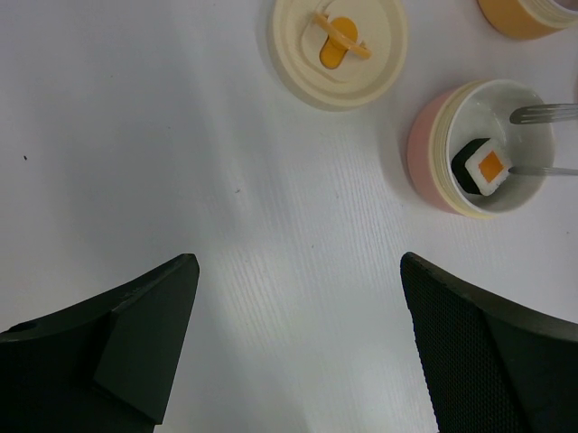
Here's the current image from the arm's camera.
**In the left-right direction, how far is the pink-rimmed bowl at (424, 153) from the fingers?**
For the pink-rimmed bowl at (424, 153): 10.5 centimetres to the right.

**distance left right from fingers to the spot at (519, 18)?**
About 19.1 centimetres to the right, I think.

**How far ahead along the tool axis is the sushi roll at (483, 167) from the TCP?**
Looks like 14.7 centimetres.

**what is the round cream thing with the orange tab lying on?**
the white table

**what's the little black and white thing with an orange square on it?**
a sushi roll, probably a toy

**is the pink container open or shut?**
open

